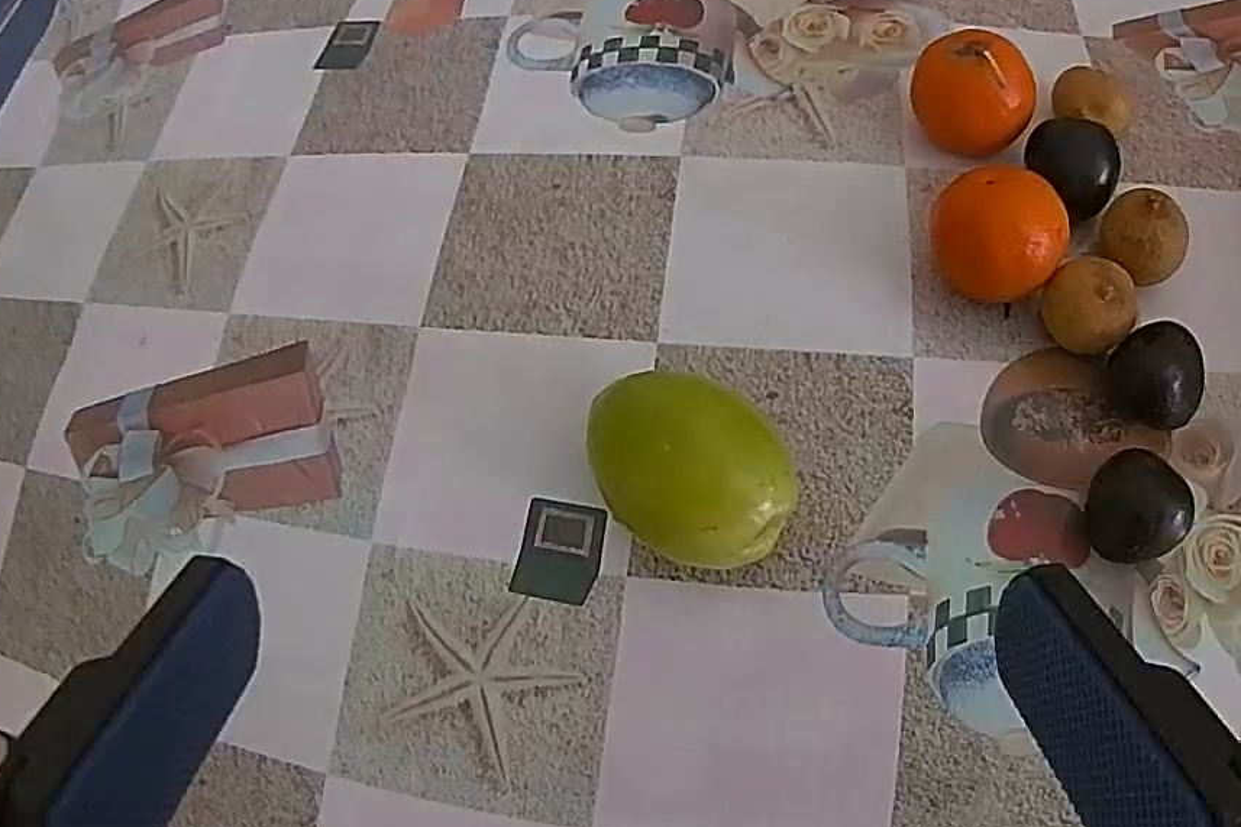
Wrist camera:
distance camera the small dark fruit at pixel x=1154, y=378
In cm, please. ~18.3 cm
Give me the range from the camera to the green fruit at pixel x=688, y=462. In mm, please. ~178 mm
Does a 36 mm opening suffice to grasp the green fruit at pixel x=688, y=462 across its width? no
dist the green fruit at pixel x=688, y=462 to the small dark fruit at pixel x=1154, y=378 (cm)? ~11.4 cm
